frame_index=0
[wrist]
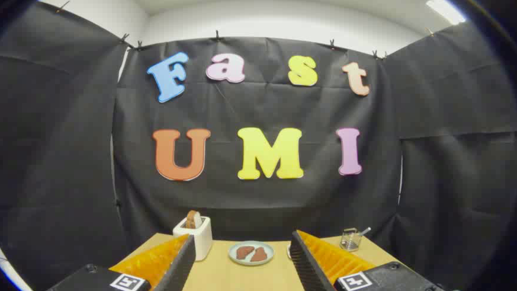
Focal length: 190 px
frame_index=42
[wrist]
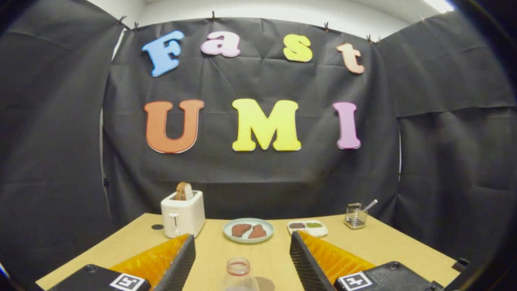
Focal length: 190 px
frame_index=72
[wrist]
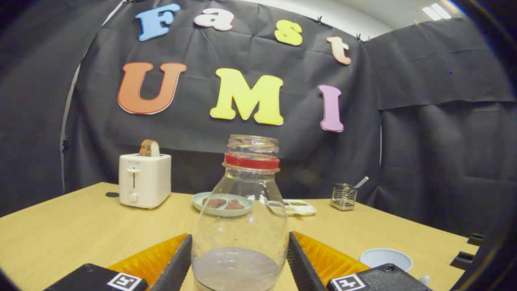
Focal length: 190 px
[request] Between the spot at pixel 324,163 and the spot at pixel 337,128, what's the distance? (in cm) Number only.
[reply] 22
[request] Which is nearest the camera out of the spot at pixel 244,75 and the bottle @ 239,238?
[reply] bottle @ 239,238
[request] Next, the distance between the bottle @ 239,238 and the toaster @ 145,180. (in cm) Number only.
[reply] 44
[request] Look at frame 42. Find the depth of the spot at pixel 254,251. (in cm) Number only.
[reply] 52
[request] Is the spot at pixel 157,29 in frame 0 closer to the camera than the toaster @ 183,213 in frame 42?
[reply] No.
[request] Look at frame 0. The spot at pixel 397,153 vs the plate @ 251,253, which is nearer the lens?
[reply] plate @ 251,253
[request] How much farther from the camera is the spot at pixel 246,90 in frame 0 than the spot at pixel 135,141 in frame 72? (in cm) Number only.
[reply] 29
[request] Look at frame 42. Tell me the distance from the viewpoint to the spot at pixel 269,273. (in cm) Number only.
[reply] 41
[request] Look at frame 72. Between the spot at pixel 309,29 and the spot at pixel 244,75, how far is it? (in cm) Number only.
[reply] 62
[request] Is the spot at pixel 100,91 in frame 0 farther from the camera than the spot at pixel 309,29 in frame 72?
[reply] No.
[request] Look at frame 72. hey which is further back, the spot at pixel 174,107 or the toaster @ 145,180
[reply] spot at pixel 174,107
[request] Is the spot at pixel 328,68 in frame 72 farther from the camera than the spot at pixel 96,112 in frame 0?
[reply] Yes.
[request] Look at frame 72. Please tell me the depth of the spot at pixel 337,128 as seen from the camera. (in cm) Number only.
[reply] 94
